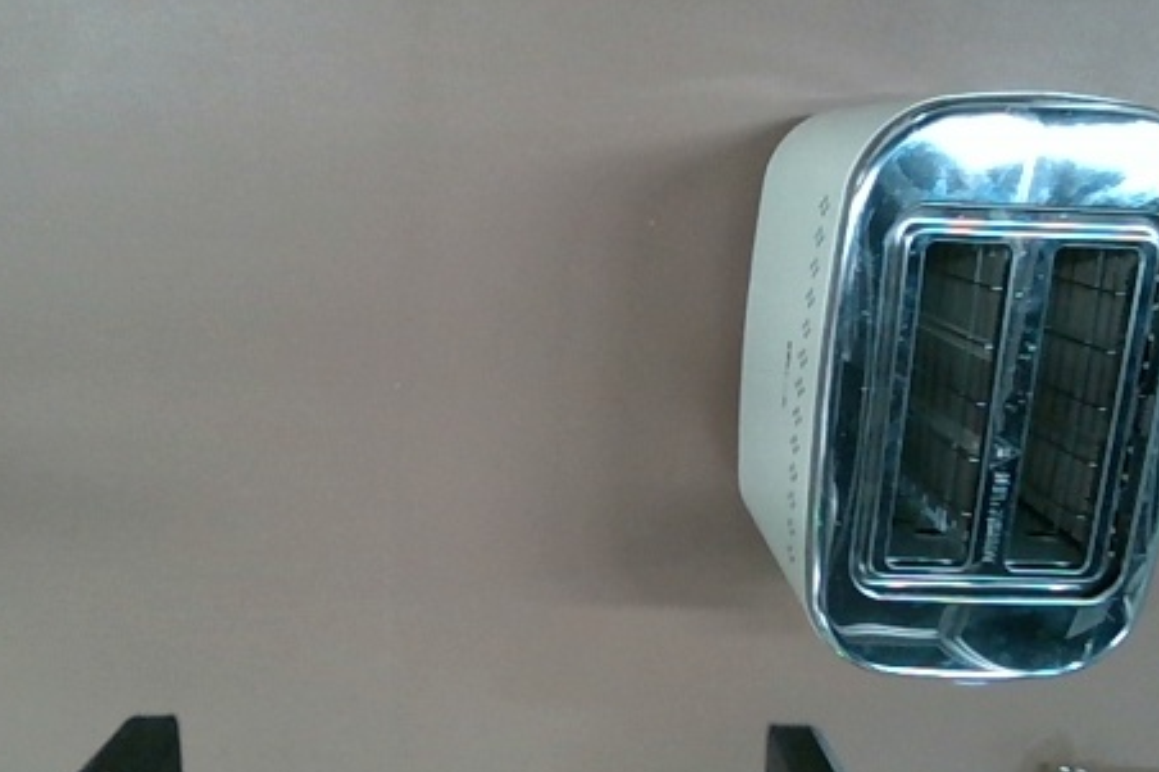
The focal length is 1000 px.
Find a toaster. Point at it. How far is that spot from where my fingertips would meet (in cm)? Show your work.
Where the fingertips would meet: pixel (482, 745), depth ≈ 16.4 cm
Toaster: pixel (978, 301), depth ≈ 40.7 cm
Ahead = object depth - fingertip depth = 40.7 - 16.4 = 24.3 cm
Right of the fingertips ≈ 18.8 cm
Down from the fingertips ≈ -9.4 cm
Straight-line distance = √(ahead² + right² + down²) = √(24.3² + 18.8² + (-9.4)²) = 32.1 cm
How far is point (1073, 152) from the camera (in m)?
0.380
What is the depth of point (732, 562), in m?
0.612
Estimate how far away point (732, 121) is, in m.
0.550
